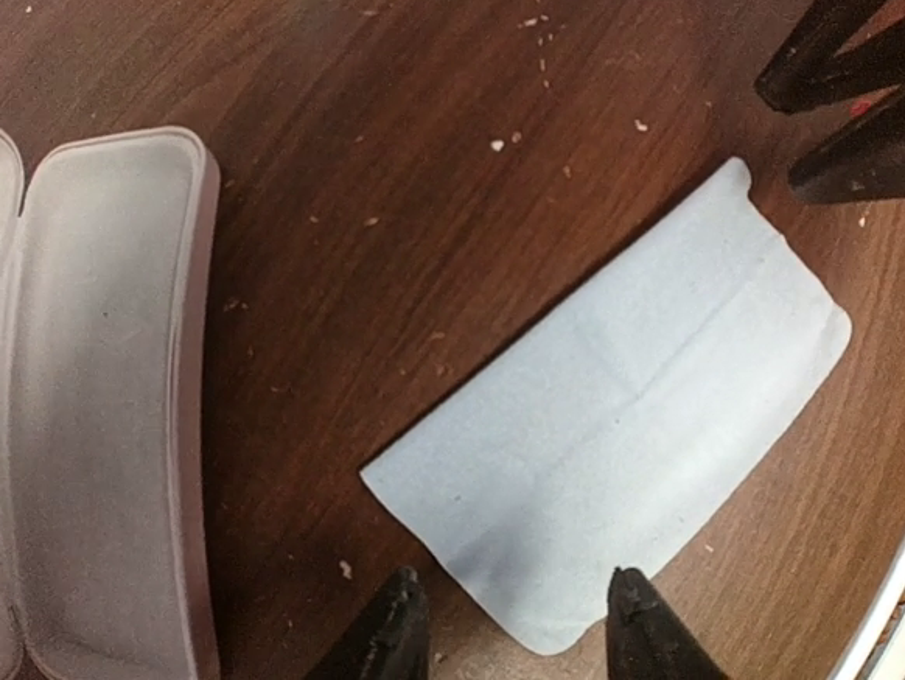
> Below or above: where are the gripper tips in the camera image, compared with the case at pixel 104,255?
Below.
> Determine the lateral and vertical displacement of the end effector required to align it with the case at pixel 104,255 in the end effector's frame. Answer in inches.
4.8 inches to the left, 2.1 inches up.
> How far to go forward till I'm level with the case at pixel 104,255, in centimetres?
5.5 centimetres.
